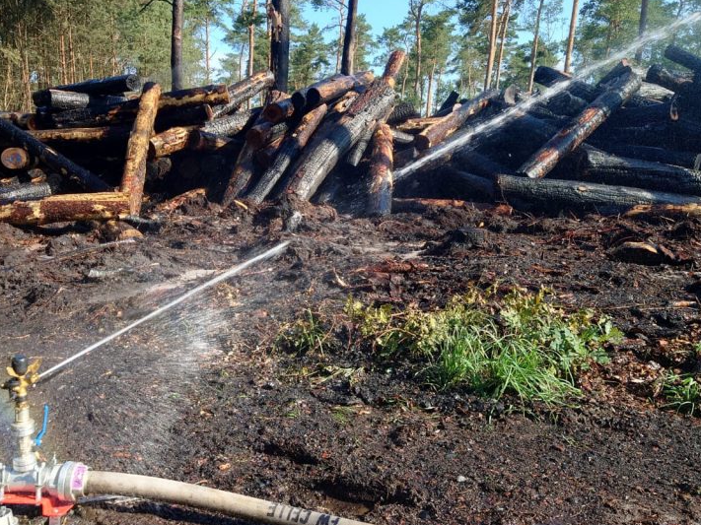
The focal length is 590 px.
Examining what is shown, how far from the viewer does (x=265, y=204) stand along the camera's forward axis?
27.5 feet

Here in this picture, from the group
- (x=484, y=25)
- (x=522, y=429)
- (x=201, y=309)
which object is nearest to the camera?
(x=522, y=429)

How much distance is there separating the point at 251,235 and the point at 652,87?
324 inches

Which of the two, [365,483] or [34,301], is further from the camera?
[34,301]

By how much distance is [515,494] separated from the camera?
2608 mm

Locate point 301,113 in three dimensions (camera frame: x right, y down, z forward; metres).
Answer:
(-0.83, -2.50, 9.98)

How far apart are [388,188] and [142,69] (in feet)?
90.6

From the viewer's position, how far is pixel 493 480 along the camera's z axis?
2.72m

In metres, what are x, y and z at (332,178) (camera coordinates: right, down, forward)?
(-0.28, -1.32, 9.39)

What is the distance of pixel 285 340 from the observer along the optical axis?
4.29 meters

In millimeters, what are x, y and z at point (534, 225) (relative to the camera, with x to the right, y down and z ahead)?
(2300, -466, 7437)

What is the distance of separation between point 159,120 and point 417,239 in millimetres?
5406

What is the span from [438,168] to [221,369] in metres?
6.80

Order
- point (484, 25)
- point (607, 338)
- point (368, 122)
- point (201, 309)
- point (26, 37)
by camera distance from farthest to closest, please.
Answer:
point (484, 25) → point (26, 37) → point (368, 122) → point (201, 309) → point (607, 338)

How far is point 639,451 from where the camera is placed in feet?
9.76

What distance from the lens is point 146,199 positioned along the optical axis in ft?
30.5

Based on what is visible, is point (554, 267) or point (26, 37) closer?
point (554, 267)

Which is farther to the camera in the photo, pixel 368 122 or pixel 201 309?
pixel 368 122

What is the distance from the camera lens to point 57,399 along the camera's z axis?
11.5ft

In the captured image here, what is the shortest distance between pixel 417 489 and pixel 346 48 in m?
15.7

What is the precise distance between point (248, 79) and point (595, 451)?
10406 millimetres

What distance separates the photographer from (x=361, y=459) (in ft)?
9.58

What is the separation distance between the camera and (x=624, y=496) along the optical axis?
2589 millimetres
